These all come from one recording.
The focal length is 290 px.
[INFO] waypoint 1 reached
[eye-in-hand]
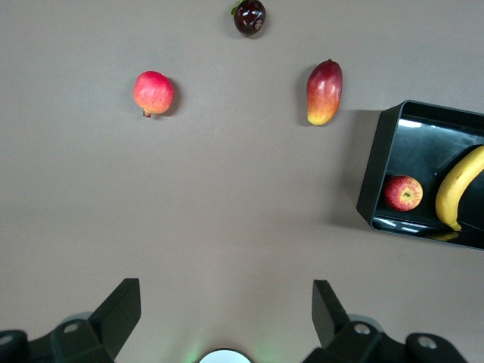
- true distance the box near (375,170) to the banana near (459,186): 18.5 cm.
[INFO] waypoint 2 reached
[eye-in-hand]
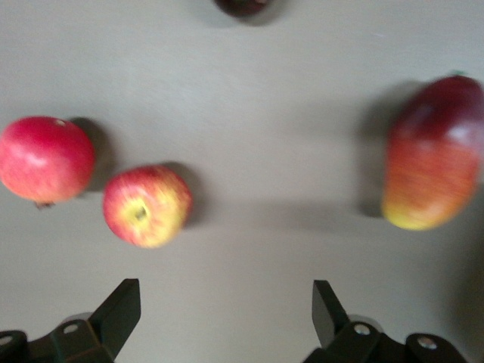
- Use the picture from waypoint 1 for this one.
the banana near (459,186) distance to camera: 59.4 cm.
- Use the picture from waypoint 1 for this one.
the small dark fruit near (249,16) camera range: 53.6 cm.
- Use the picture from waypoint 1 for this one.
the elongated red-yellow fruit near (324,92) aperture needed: 6.5 cm.
